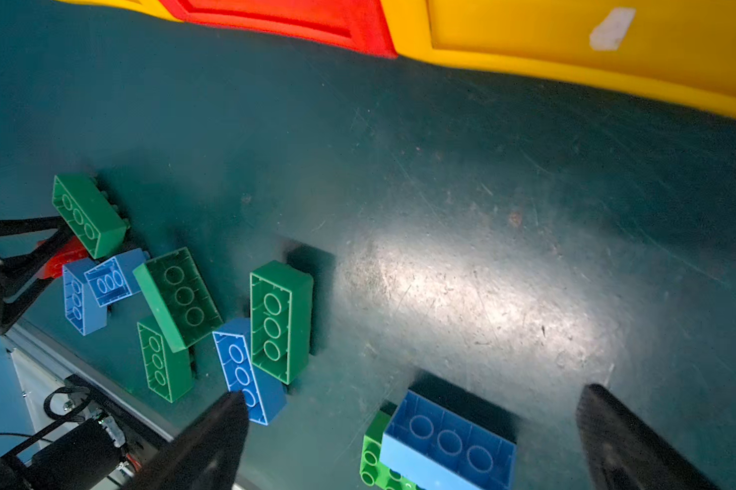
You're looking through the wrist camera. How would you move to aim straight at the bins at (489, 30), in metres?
Depth aside, aligning with the bins at (489, 30) needs a move of 0.029 m right and 0.090 m up.

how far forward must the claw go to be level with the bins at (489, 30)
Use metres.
Projected onto the approach axis, the distance from the fingertips to the bins at (489, 30) comes to 0.051 m.

